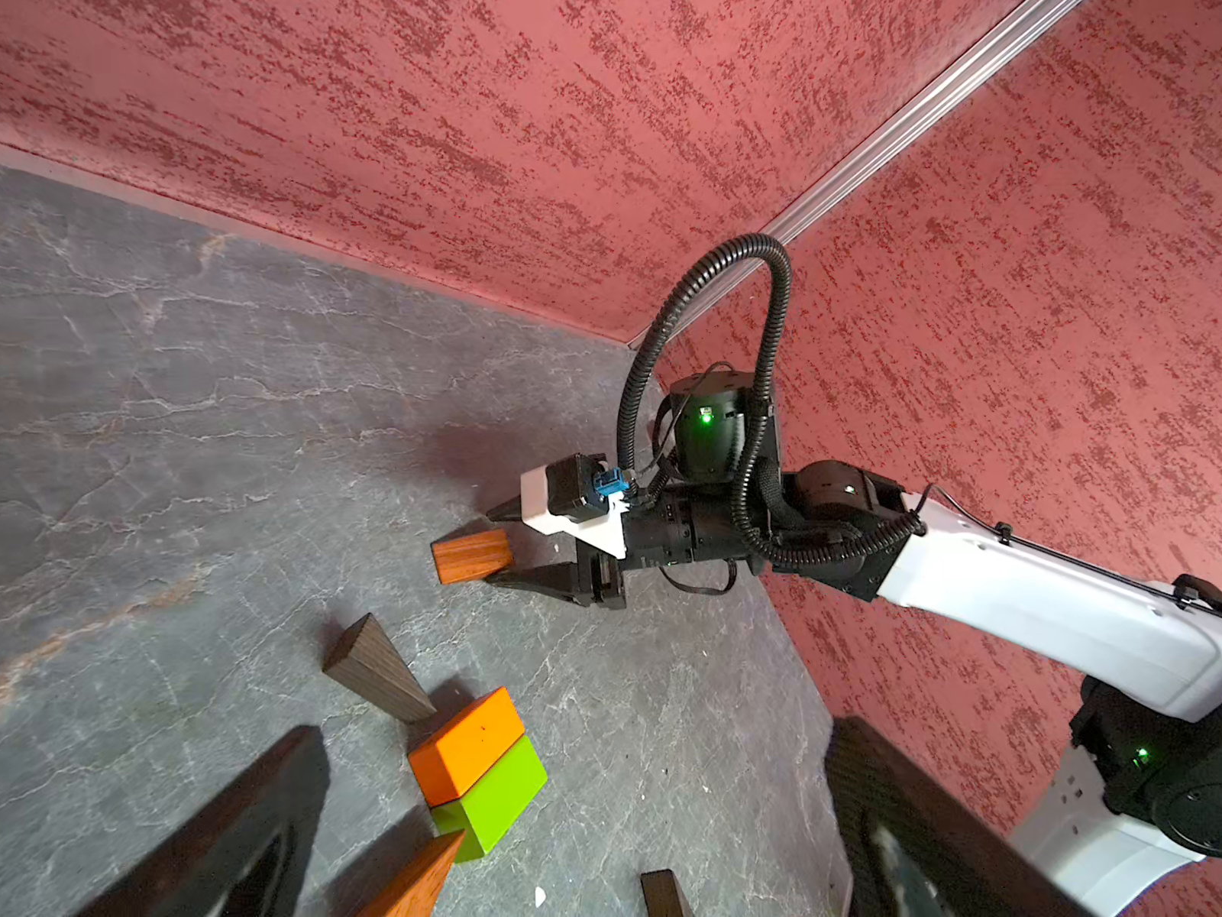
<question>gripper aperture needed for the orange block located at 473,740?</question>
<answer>0.034 metres</answer>
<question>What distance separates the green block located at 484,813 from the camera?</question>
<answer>0.280 metres</answer>
